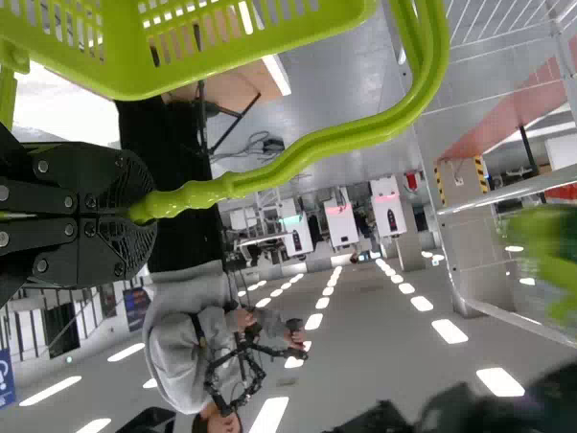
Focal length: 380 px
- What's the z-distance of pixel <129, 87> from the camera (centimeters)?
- 39 cm
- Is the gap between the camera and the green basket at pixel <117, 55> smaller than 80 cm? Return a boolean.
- True
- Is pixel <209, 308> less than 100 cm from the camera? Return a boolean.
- False
